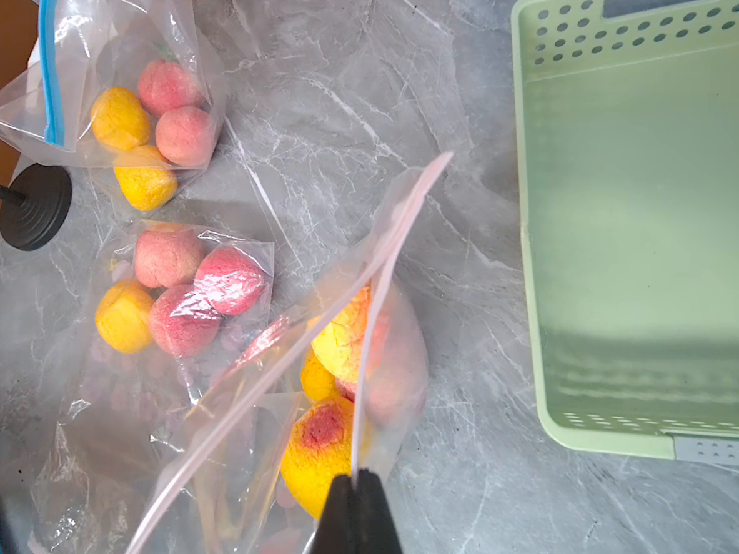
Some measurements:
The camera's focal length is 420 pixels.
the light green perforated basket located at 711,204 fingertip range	35.1 centimetres
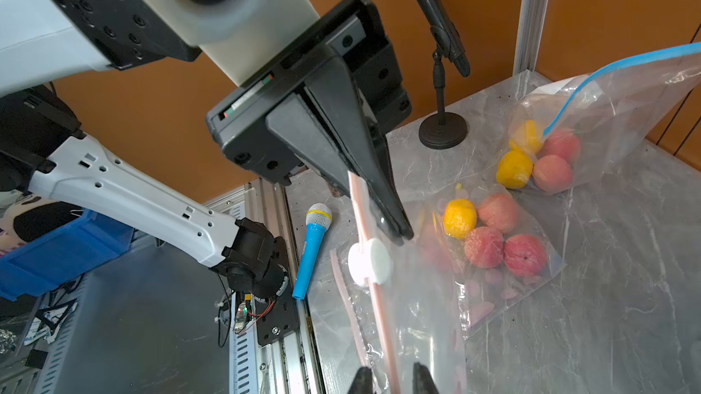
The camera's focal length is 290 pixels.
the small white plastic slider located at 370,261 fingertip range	3.8 centimetres
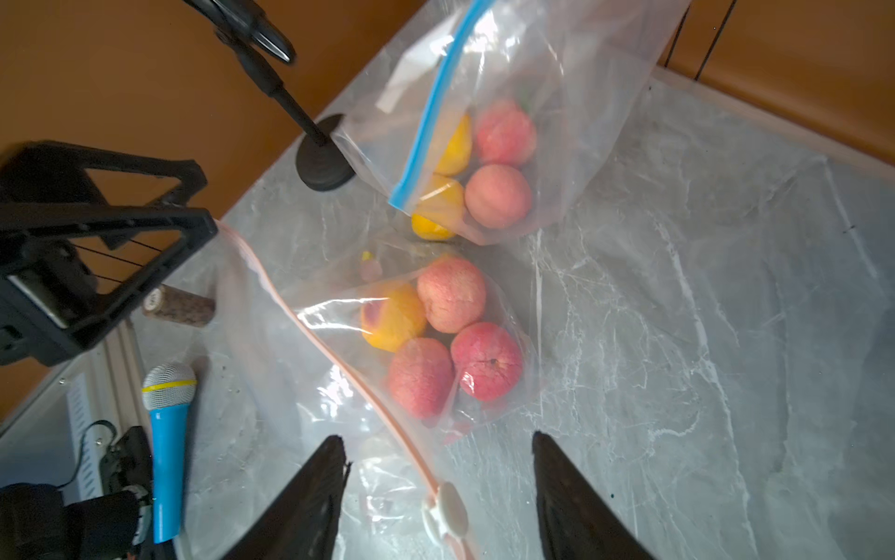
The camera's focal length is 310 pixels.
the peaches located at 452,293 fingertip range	19.1 centimetres
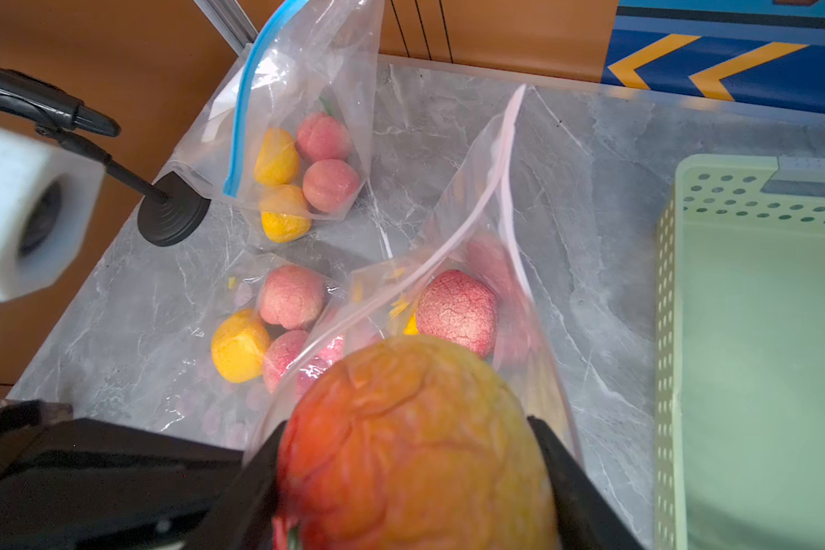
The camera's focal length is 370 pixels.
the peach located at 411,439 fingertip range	3.5 centimetres
